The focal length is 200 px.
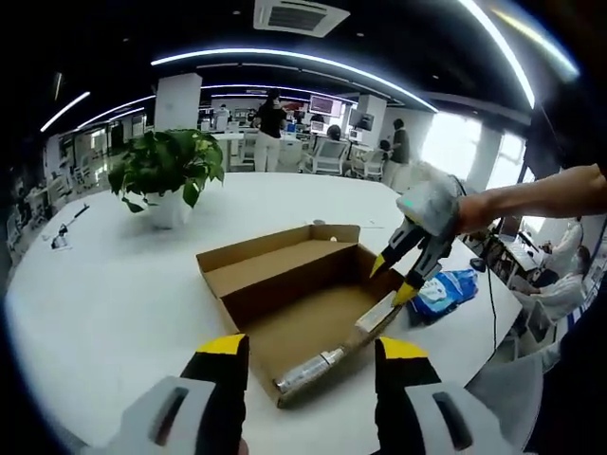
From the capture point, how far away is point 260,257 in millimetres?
414

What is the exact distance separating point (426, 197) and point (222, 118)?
550.1 centimetres

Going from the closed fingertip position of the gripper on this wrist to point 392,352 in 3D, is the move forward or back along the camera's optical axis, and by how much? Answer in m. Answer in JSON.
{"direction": "back", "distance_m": 0.037}

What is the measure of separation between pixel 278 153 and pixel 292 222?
2354 mm

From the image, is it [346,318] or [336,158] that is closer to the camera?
[346,318]

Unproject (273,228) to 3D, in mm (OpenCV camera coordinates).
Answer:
(-112, -52, 569)

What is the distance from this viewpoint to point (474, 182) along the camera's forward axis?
308.8 centimetres

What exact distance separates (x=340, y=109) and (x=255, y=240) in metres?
3.357

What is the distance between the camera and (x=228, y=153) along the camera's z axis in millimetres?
2719

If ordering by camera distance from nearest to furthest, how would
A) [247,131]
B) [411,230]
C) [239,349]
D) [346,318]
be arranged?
[239,349]
[411,230]
[346,318]
[247,131]

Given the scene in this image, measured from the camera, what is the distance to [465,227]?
9.15 inches

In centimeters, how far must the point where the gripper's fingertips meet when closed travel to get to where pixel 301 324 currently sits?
21.8

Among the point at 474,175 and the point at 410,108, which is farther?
the point at 410,108

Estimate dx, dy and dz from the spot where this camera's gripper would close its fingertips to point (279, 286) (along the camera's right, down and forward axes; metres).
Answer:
(-0.051, 0.014, 0.190)

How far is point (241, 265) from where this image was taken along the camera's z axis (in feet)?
1.213

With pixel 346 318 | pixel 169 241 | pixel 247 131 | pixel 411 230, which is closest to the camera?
pixel 411 230

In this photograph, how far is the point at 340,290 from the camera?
40.6 cm

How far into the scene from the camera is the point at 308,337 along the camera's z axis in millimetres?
305

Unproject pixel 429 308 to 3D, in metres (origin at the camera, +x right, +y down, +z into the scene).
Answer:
(0.245, 0.130, 0.355)

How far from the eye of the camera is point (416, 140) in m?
4.262

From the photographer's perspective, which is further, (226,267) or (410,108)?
(410,108)

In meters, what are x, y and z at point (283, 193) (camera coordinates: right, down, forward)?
(-0.122, -0.220, 0.801)

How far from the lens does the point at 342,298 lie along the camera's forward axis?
0.389 m

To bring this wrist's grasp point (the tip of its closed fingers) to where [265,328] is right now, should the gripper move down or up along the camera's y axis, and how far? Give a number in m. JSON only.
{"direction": "down", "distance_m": 0.085}

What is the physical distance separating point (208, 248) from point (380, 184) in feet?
3.787

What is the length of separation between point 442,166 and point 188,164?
510.8cm

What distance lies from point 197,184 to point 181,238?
0.499 ft
